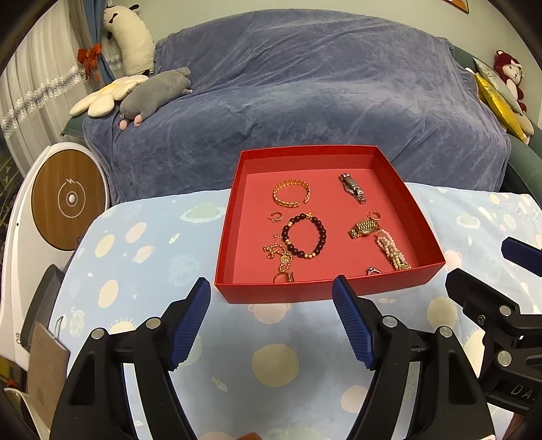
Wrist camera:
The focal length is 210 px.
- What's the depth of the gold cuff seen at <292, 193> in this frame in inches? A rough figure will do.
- About 13 inches
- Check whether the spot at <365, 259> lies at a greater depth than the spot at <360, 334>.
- Yep
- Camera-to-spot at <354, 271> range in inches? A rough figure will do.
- About 9 inches
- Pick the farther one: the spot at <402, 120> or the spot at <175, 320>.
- The spot at <402, 120>
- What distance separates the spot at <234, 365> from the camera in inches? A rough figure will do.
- About 7 inches
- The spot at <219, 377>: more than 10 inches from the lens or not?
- Nope
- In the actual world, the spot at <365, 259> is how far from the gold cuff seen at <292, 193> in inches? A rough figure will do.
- About 6 inches
